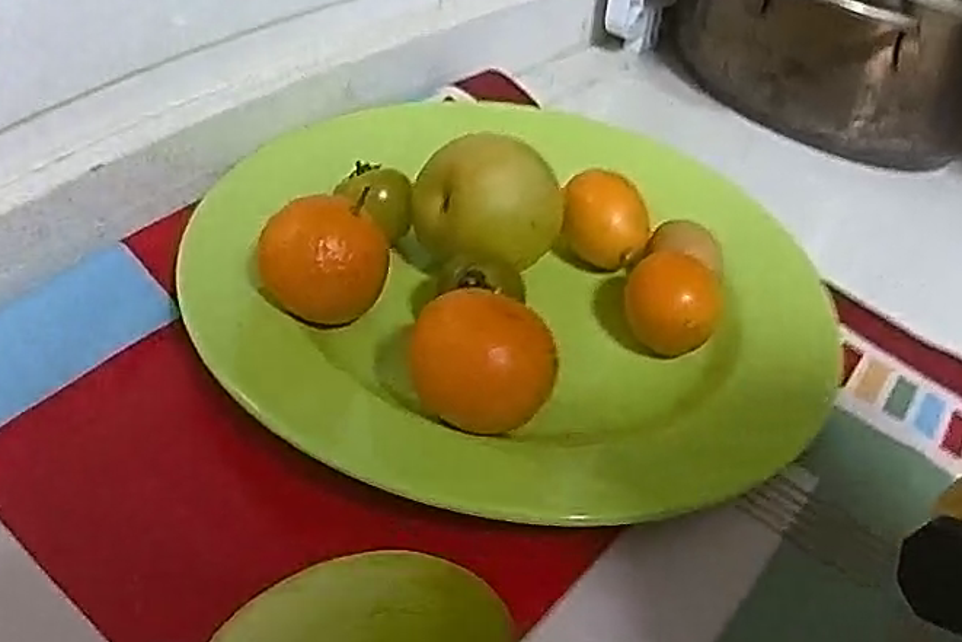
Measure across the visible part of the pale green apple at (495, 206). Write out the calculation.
Physical span ~ 4.9 cm
Edge pixels: (411, 192), (561, 217)
Apparent span = sqrt((561 - 411)**2 + (217 - 192)**2) = 152 px
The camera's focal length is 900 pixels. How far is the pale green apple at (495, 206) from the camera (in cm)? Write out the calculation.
Depth = focal length * physical span / apparent span = 900 * 4.9 / 152 = 29.0 cm
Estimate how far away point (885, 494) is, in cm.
24.5
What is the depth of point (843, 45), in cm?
35.5
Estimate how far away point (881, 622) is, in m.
0.213
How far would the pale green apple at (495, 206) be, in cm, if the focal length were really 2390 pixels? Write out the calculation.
Depth = focal length * physical span / apparent span = 2390 * 4.9 / 152 = 77.0 cm
